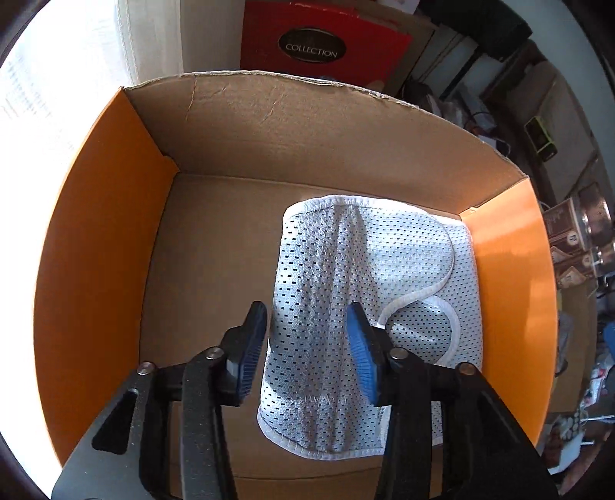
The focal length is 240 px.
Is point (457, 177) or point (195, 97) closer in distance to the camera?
point (195, 97)

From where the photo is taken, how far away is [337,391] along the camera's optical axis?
0.120m

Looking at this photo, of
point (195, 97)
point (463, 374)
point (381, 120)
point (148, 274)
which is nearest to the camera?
point (463, 374)

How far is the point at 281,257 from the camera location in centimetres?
13.3

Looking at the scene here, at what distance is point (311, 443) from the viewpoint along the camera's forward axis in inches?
4.13

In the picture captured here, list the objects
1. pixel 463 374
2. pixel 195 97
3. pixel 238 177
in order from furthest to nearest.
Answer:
pixel 238 177, pixel 195 97, pixel 463 374

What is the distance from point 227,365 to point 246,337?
16 mm

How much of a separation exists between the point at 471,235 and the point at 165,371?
9.97 inches

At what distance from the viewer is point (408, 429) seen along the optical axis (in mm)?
44

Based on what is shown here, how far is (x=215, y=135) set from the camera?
122 mm

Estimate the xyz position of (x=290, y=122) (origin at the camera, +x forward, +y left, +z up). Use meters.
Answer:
(0.119, 0.008, 0.069)

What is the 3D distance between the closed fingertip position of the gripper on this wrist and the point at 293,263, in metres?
0.027

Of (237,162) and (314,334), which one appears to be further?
(237,162)

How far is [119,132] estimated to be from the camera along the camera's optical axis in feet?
0.283

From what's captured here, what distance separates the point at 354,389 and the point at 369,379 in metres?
0.066

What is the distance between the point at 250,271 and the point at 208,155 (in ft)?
0.270

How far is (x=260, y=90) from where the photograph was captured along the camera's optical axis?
0.320 ft

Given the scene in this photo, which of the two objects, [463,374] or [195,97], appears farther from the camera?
[195,97]

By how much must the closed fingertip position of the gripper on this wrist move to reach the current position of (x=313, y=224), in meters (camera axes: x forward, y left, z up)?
(0.010, -0.005, 0.048)

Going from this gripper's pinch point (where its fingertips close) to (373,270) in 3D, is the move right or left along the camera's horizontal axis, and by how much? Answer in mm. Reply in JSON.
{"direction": "right", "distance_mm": 45}

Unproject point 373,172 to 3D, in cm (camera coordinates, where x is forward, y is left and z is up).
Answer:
(15.9, -4.9, 5.3)

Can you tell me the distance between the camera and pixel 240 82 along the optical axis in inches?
3.61

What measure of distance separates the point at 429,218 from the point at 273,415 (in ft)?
0.571

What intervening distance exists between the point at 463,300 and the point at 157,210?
0.786 ft

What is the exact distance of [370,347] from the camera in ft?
0.271

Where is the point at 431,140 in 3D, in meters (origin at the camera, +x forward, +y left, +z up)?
(0.124, -0.080, 0.068)

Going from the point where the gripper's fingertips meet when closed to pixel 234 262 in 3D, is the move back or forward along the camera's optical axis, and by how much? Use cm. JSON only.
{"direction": "forward", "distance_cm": 2.3}
